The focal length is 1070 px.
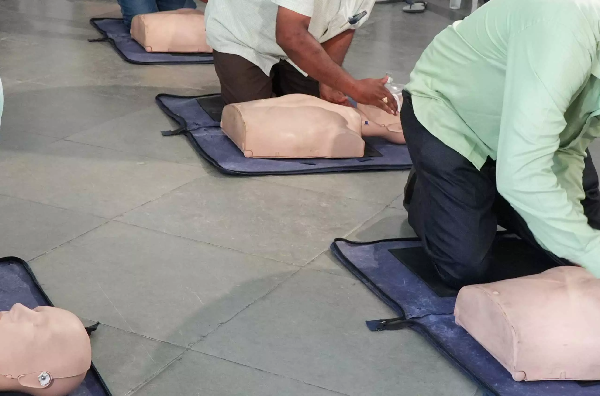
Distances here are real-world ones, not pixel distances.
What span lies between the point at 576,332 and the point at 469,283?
49 cm

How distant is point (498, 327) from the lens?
257cm

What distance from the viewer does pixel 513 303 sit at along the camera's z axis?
8.39ft

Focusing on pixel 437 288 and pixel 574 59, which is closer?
pixel 574 59

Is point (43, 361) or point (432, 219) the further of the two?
point (432, 219)

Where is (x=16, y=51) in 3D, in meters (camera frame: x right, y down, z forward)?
(-1.33, -0.69, 4.94)

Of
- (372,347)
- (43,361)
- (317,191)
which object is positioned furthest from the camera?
(317,191)

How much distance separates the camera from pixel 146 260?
118 inches

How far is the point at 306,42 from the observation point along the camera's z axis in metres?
3.70

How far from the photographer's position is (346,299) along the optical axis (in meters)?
2.88

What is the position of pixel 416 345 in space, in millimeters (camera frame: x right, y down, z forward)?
(288, 363, 2692)

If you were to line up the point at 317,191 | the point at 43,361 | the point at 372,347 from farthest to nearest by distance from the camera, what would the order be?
the point at 317,191
the point at 372,347
the point at 43,361

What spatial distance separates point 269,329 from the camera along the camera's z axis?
2.69 metres

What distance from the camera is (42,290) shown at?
2707mm

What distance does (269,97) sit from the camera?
4.30 meters

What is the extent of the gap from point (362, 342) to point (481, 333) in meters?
0.29

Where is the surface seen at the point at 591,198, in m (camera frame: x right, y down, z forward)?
(0.85, 0.00, 3.14)

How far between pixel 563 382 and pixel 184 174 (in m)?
1.58

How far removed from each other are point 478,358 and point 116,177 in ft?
4.87

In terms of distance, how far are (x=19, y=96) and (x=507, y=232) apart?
6.87ft

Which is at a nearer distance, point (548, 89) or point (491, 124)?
point (548, 89)

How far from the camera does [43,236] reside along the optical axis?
3.07m

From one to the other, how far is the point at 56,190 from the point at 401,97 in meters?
1.37
